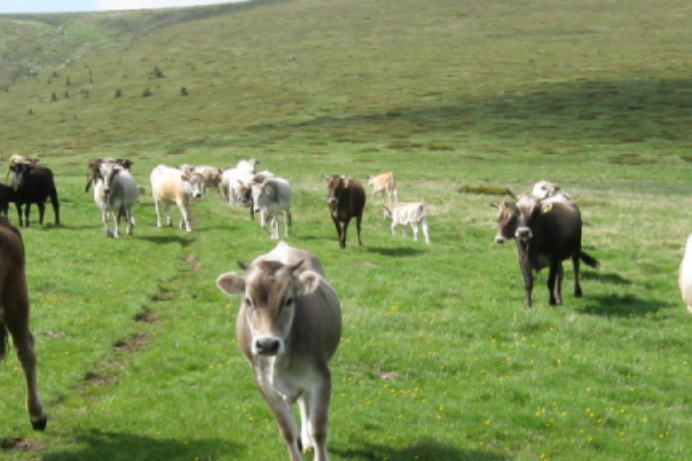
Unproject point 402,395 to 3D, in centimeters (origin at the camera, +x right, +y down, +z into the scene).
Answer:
(82, 243, 1366)

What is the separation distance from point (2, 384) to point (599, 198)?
40.1 meters

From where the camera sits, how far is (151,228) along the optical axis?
34.0 m

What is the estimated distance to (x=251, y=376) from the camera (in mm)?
14285

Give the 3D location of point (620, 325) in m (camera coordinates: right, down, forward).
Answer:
(5.47, 1.91, 18.86)

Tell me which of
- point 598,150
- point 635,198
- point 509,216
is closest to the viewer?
point 509,216

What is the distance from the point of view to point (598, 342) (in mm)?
17427

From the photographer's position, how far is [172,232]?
110ft

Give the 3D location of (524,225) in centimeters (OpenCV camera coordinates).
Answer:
(379, -7, 2034)

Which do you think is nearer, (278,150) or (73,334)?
(73,334)

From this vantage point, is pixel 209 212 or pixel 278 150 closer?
pixel 209 212

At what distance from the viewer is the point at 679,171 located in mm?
65554

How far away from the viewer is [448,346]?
16.8 metres

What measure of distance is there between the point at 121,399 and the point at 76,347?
310 centimetres

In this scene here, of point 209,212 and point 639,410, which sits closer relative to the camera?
point 639,410

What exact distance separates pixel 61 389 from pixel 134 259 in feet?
44.8

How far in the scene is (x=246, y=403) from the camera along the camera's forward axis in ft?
42.7

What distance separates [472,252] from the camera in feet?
97.1

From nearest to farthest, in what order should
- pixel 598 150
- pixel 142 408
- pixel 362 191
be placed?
pixel 142 408, pixel 362 191, pixel 598 150

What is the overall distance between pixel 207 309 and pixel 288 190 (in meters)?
13.9

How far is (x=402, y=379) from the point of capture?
14727mm

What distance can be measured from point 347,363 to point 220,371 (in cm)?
217

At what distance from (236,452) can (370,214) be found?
108ft
